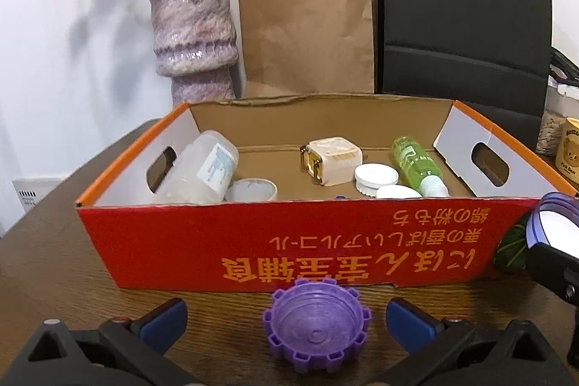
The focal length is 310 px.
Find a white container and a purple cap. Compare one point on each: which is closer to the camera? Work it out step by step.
White container: pixel (200, 177), depth ≈ 20.5 cm
Purple cap: pixel (316, 325), depth ≈ 15.1 cm
Comparison: 15.1 < 20.5
Closer to the camera: purple cap
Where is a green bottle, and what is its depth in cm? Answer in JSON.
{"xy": [420, 173], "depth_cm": 26.5}
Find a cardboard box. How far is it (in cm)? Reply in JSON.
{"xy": [227, 247], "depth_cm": 16.8}
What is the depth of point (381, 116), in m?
0.344
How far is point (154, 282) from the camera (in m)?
0.192
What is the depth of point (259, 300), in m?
0.190
